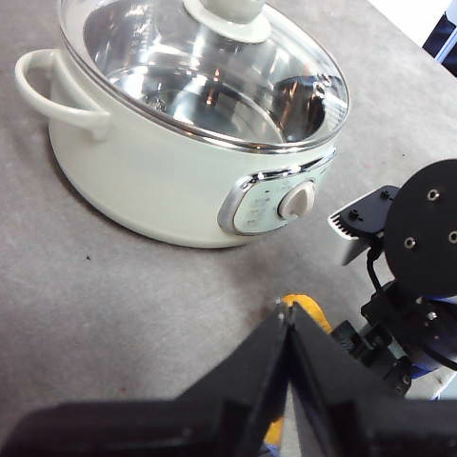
The pot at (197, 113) - right of the hand or not? Write 1 for yes and 0 for no.
Answer:
0
For the fingers to point straight at the lid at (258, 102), how much horizontal and vertical travel is needed?
Answer:
Left by 3.2cm and up by 3.7cm.
how far do the fingers have to go forward to get to the pot
Answer:
35.8cm.
After a 20cm push forward along its pointing axis, is the end effector still shy of the lid? Write 1 for yes and 0 for no.
Answer:
1
Measure the gap from the fingertips to the knob at (296, 204).
Answer:
24.6cm.
